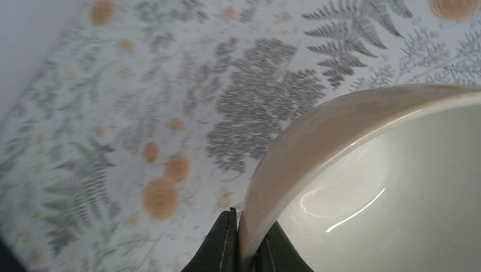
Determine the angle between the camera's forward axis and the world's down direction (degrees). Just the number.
15
